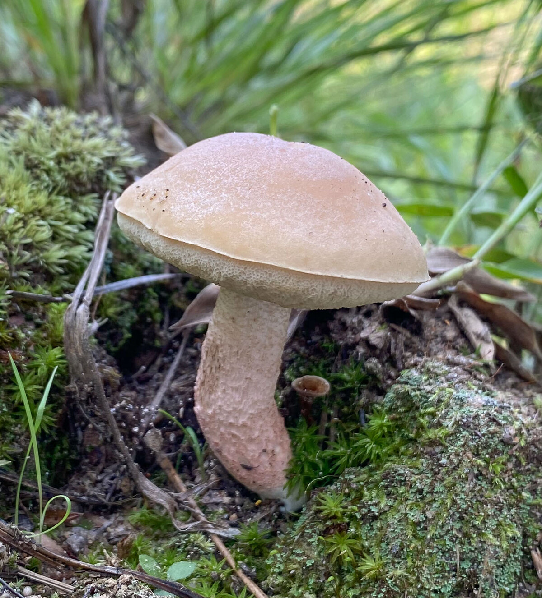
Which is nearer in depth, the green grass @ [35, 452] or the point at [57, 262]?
That's the green grass @ [35, 452].
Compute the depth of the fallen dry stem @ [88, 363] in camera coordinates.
14.0 centimetres or so.
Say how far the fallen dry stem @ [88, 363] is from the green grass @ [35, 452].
Just about 2.4 centimetres.
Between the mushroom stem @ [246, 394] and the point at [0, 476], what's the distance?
Approximately 5.7 centimetres.
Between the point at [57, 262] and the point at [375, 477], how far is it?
They're about 9.6 centimetres apart.
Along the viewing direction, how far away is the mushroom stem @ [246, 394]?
The depth is 14.2 centimetres.
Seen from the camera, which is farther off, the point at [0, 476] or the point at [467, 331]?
My answer is the point at [467, 331].
